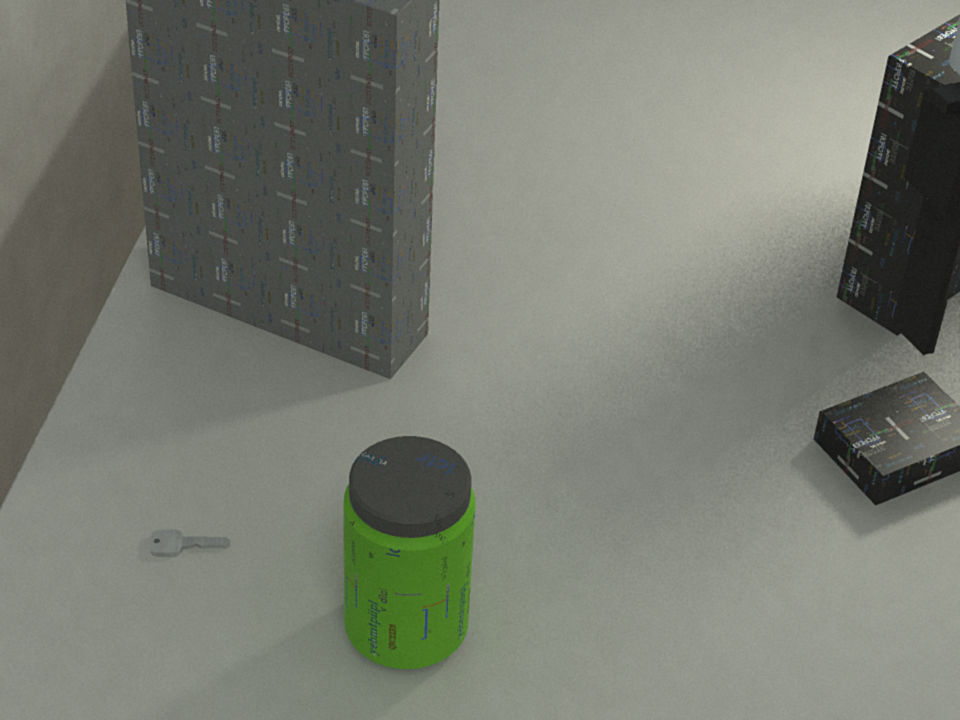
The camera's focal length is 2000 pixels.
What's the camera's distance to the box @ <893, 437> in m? 1.30 meters
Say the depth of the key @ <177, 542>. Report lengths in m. 1.24 meters
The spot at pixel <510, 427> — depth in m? 1.33 meters
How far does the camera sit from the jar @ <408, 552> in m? 1.10 meters
